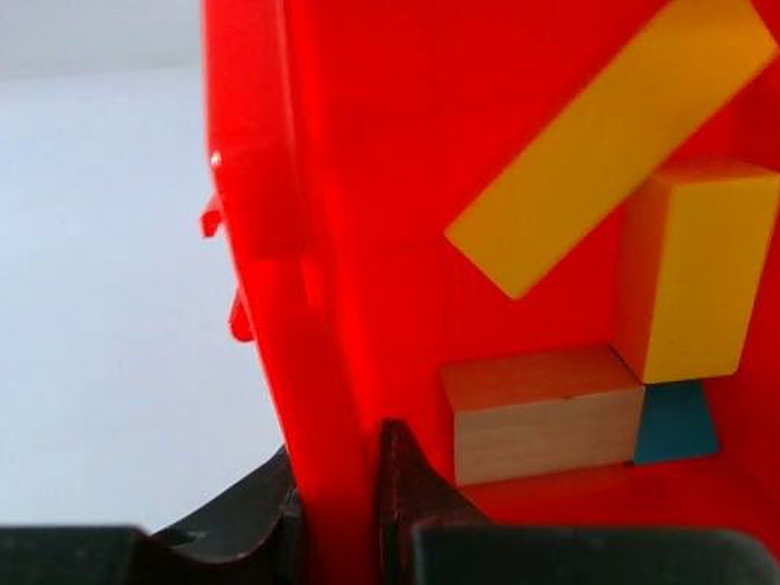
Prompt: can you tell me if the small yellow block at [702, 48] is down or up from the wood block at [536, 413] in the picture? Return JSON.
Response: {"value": "up"}

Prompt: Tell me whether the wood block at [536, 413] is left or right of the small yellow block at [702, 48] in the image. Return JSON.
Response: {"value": "left"}

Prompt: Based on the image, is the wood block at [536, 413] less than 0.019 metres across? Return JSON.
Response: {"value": false}

